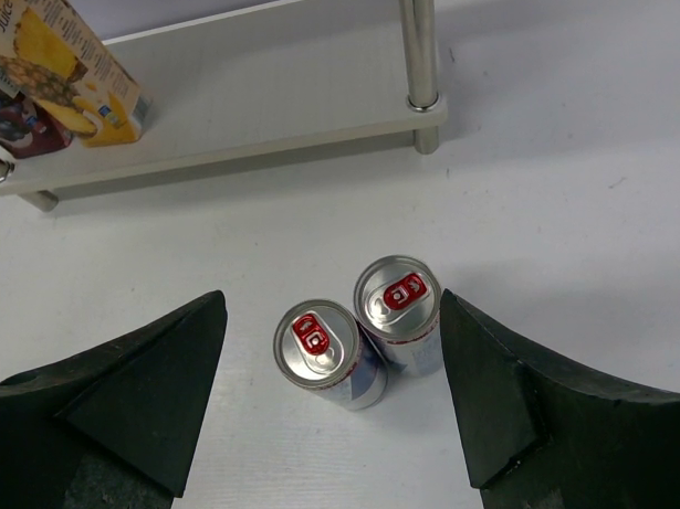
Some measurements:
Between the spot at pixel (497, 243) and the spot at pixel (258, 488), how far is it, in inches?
Approx. 11.3 inches
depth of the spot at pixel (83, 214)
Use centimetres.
Approx. 51.5 centimetres
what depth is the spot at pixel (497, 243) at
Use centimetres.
Approx. 38.6 centimetres
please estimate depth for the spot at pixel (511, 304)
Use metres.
Approx. 0.361 metres
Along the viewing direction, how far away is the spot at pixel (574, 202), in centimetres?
Approx. 38.5 centimetres
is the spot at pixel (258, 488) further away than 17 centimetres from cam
Yes
